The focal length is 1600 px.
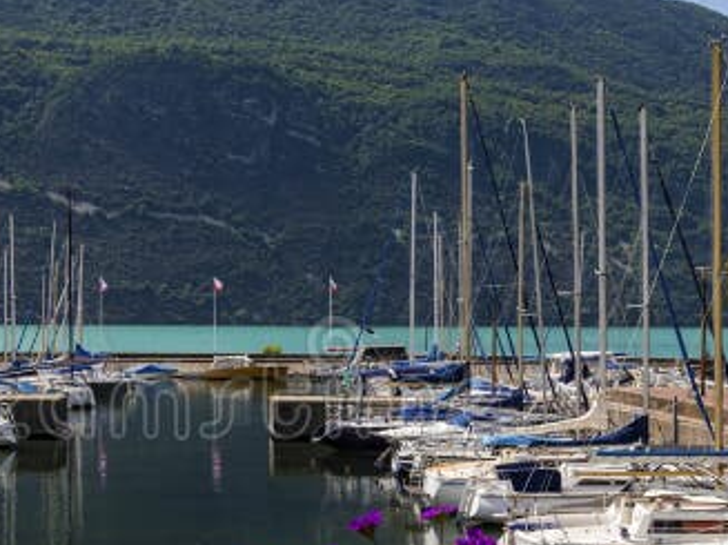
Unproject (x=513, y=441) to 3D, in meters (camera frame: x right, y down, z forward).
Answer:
(3.43, 3.93, 37.36)

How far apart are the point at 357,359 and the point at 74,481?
2118 centimetres

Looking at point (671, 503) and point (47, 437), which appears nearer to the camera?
point (671, 503)

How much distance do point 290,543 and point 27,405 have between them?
28.1m

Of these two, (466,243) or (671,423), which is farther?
(466,243)

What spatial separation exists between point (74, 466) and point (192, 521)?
41.2 feet

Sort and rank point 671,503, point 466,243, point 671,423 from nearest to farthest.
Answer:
point 671,503 → point 671,423 → point 466,243

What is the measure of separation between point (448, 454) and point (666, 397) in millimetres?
14279

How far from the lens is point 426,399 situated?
5401cm

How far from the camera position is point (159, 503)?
3979 cm

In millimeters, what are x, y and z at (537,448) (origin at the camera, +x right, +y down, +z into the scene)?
(3801, 3888, 35606)

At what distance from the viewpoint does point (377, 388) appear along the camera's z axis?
6192 centimetres

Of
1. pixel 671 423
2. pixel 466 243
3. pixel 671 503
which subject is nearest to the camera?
pixel 671 503

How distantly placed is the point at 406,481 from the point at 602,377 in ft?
18.2

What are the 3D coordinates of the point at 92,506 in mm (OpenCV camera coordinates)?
(-6744, 5815, 39121)

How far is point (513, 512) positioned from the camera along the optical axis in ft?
97.1

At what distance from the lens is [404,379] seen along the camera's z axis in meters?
63.4

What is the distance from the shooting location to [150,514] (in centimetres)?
3763

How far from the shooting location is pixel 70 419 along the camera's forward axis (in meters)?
64.7

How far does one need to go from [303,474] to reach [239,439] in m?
11.5

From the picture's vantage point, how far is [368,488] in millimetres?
43183

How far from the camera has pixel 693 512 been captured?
82.2ft
